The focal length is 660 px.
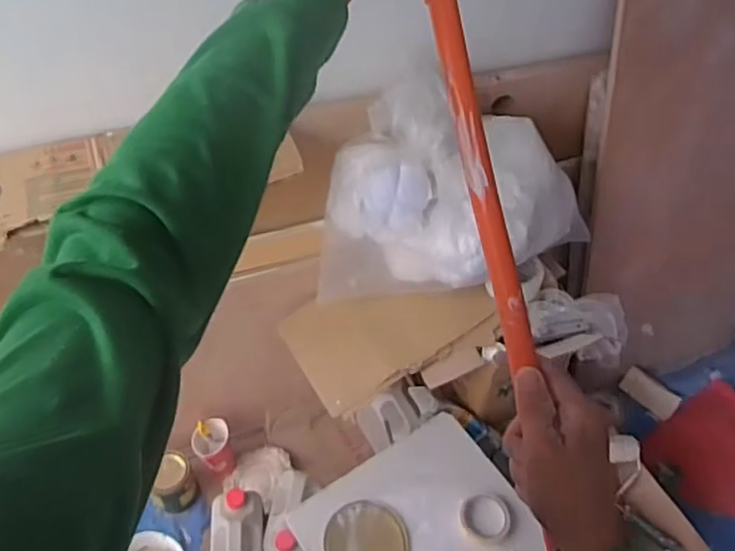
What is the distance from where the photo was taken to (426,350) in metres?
1.391

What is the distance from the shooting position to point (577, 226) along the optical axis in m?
1.496

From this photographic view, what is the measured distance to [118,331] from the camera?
302mm

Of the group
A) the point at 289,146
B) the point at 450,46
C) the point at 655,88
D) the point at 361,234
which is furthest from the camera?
the point at 655,88

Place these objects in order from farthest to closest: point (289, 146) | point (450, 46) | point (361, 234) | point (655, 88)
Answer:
1. point (655, 88)
2. point (361, 234)
3. point (289, 146)
4. point (450, 46)

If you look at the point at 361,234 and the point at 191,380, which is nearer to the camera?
the point at 361,234

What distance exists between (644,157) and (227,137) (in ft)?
4.696

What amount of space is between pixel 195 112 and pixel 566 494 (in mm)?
333

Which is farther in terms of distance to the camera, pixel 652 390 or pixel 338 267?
pixel 652 390

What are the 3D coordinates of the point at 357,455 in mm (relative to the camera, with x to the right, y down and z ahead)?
(-28, 479, 1767)

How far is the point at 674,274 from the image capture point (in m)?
1.807

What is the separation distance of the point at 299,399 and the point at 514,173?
831mm

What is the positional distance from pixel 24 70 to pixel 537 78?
112.9 centimetres

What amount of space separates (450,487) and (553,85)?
97.1cm

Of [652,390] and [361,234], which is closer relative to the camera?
[361,234]

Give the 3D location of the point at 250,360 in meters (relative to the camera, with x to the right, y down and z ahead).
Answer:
(-0.294, 0.215, 1.666)

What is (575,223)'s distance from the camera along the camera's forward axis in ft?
4.884

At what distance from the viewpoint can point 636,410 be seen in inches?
70.23

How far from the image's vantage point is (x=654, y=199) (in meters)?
1.669

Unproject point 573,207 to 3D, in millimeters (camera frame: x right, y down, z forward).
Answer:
(448, -147, 1458)

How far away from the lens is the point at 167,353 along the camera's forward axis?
0.331m

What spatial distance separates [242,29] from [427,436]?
1.069 m

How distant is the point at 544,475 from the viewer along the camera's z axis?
0.439 m
